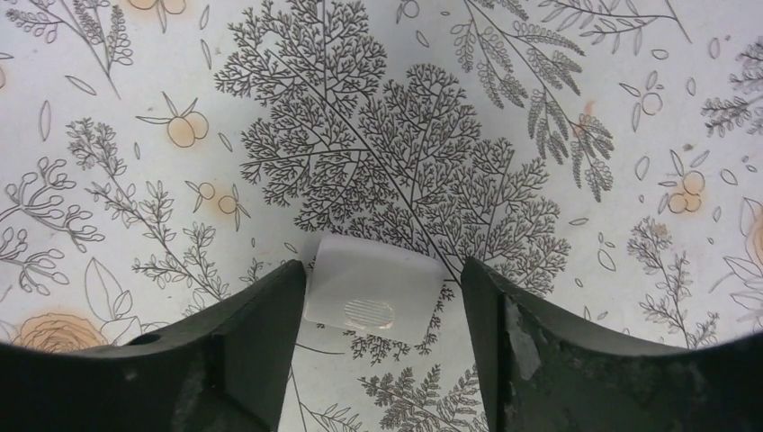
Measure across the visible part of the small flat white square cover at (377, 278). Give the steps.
Physical size ≈ 3.6 cm
Endpoints: (366, 333), (385, 244)
Size in pixels = √((385 − 366)² + (333 − 244)²) = 91 px
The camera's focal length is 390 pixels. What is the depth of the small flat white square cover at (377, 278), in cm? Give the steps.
Distance from the camera = focal length × physical size / size in pixels = 390 × 3.6 / 91 = 15.4 cm
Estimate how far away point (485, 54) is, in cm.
14.0
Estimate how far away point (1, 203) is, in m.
0.14
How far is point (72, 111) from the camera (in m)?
0.14
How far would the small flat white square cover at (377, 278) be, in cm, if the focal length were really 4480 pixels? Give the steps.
Distance from the camera = focal length × physical size / size in pixels = 4480 × 3.6 / 91 = 177.2 cm
